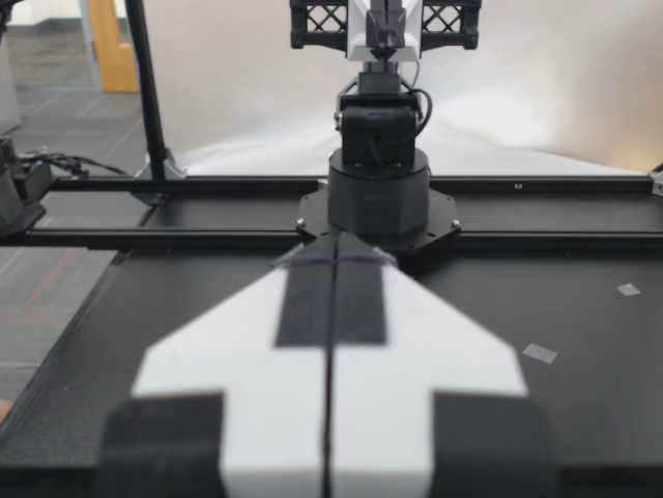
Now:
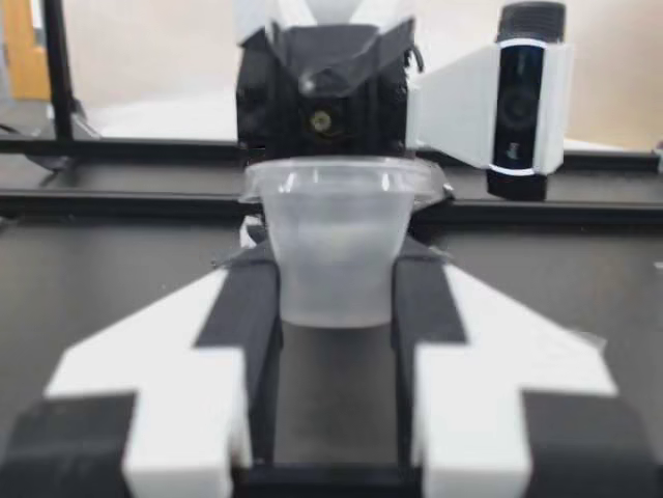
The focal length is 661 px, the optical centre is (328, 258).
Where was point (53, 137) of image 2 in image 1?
[150, 177]
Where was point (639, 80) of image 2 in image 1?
[644, 108]
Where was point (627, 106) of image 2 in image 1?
[634, 130]
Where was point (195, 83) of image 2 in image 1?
[260, 127]
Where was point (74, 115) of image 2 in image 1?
[165, 161]
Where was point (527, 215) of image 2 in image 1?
[521, 243]
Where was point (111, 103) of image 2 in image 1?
[193, 145]
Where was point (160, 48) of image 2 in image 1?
[231, 101]
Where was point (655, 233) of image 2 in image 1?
[629, 257]
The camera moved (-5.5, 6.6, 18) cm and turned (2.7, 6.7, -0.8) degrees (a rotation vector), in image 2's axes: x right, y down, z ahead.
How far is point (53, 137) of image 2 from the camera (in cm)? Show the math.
In image 1: (150, 177)
Lens distortion: small
Corrected for the turn = (150, 177) rotated by (-2.7, -6.7, 0.8) degrees = (66, 203)
Shift in y = 203 - 137 = 66 px
Pixels from centre = 203 - 258 = -55 px
Depth = (focal length * move down - pixels from centre * move ahead) / shift = (661 * 6.6 - (-55) * 18) / 66 = (4362.6 - (-990)) / 66 = 5352.6 / 66 = 81.1 cm
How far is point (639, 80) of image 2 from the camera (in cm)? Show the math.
In image 1: (644, 108)
Lens distortion: small
Corrected for the turn = (644, 108) rotated by (-2.7, -6.7, 0.8) degrees = (553, 150)
Shift in x = 553 - 639 = -86 px
Pixels from centre = 553 - 328 = 225 px
Depth = (focal length * move right - pixels from centre * move ahead) / shift = (661 * (-5.5) - 225 * 18) / (-86) = (-3635.5 - 4050) / (-86) = -7685.5 / (-86) = 89.4 cm
